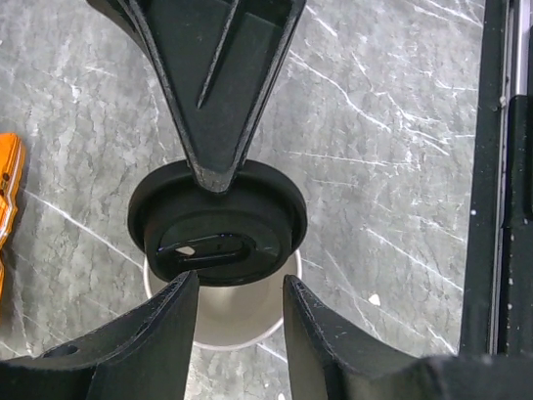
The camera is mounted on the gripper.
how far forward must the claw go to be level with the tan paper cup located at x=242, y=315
0.061m
